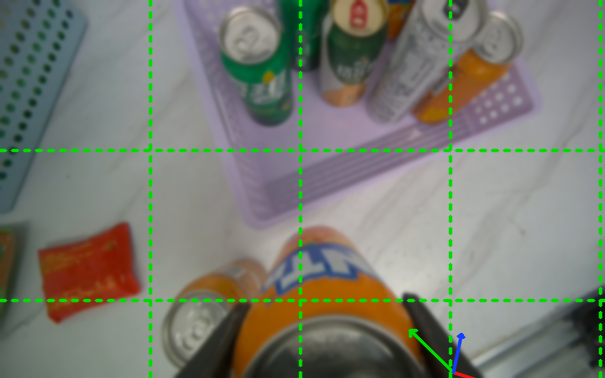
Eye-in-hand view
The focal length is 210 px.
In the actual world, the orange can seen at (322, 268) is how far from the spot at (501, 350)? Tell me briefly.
Approximately 0.352 m.
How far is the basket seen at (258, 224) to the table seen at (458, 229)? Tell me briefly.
Around 0.263 m.
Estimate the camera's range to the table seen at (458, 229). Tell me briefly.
It's roughly 0.286 m from the lens.
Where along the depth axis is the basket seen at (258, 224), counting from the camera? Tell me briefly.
I'd estimate 0.196 m.
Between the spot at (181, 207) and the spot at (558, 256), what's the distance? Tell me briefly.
Looks like 0.509 m.
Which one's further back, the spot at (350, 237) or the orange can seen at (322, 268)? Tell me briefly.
The spot at (350, 237).
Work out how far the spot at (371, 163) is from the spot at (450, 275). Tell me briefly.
That's roughly 0.172 m.
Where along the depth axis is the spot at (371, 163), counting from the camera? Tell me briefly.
The camera is 0.289 m from the spot at (371, 163).
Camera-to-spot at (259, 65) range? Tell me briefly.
Maybe 0.185 m.
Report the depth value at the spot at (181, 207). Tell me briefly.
Approximately 0.272 m.
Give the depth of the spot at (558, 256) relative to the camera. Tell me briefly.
Somewhere near 0.289 m.
